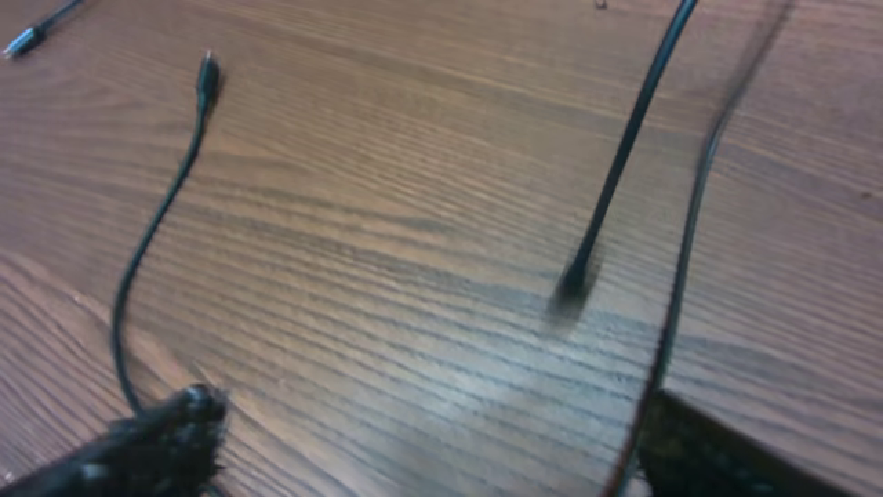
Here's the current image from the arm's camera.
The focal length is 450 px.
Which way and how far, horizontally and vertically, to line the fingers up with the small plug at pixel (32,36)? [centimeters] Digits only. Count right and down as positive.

(-31.3, -7.6)

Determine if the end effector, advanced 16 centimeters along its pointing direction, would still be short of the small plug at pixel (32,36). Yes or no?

Yes.

